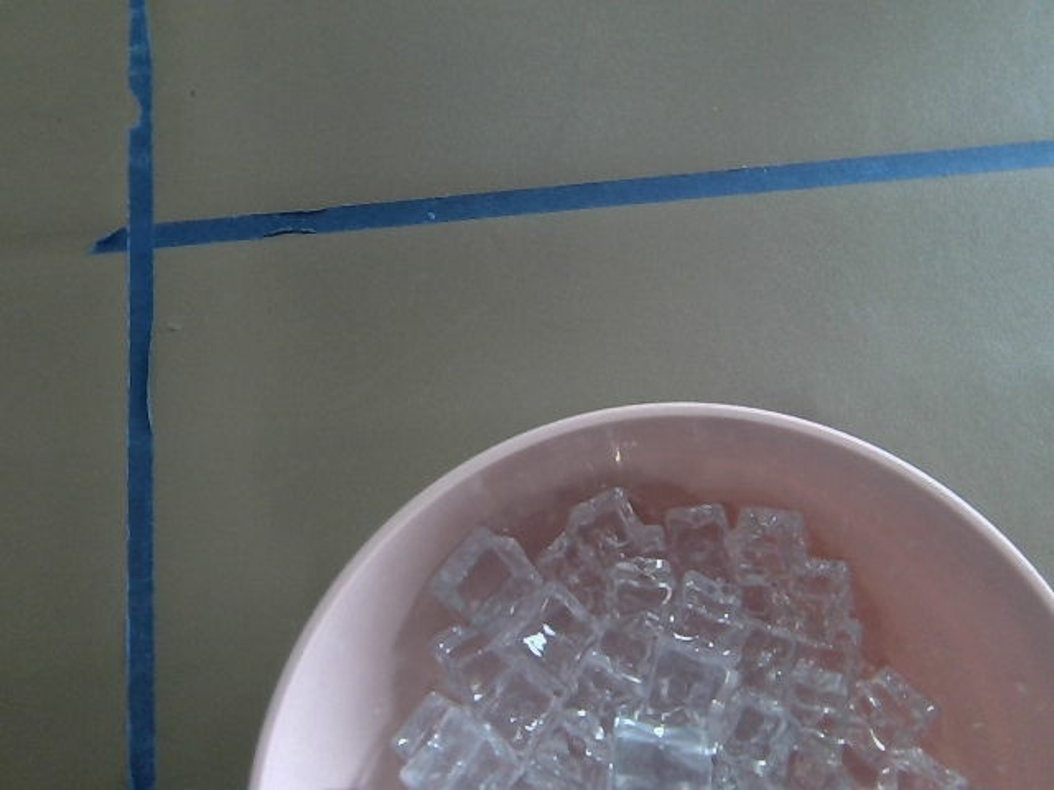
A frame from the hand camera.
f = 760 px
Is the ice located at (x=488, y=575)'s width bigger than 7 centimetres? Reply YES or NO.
NO
